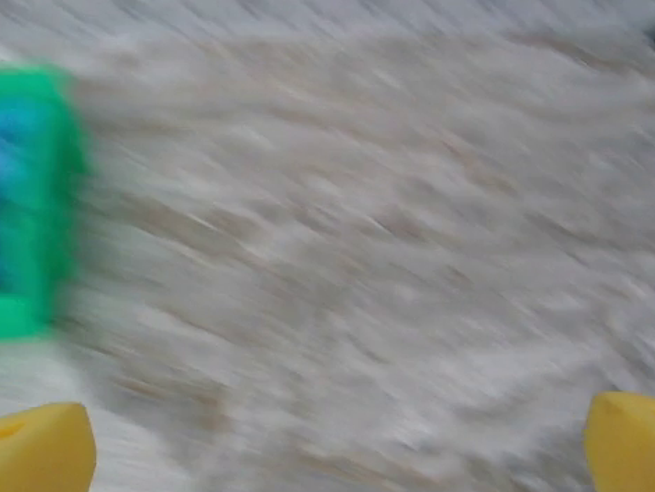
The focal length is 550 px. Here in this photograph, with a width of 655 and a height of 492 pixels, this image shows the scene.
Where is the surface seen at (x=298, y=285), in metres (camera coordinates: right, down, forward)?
(-0.019, 0.026, 0.365)

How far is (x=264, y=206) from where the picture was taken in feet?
1.307

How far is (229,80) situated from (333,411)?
29.7 centimetres

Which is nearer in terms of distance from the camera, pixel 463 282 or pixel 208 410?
pixel 208 410

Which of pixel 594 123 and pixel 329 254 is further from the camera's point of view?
pixel 594 123

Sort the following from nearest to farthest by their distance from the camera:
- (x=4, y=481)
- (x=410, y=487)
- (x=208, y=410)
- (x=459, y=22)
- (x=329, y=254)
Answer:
(x=4, y=481), (x=410, y=487), (x=208, y=410), (x=329, y=254), (x=459, y=22)

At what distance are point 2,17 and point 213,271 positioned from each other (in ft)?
1.191

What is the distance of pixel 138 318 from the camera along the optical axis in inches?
13.85

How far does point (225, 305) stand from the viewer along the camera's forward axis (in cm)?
35.7

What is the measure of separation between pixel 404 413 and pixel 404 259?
4.09 inches

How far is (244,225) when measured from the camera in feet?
1.279

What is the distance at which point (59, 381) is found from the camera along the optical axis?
0.330m

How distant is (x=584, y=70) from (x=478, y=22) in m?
0.110

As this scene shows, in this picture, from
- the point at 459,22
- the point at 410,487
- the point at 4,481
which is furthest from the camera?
the point at 459,22

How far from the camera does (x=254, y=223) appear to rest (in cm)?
39.1

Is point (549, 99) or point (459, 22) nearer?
point (549, 99)

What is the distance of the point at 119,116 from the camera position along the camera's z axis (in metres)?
0.446

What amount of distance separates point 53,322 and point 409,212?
0.248 m

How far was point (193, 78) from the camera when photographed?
470 millimetres

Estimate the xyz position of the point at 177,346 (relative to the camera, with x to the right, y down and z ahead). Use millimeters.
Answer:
(-93, 62, 342)

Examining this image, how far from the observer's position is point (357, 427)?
31.8 centimetres

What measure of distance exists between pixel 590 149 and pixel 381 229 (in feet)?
0.622

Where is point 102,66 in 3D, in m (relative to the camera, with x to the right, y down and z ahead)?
(-0.201, -0.161, 0.478)
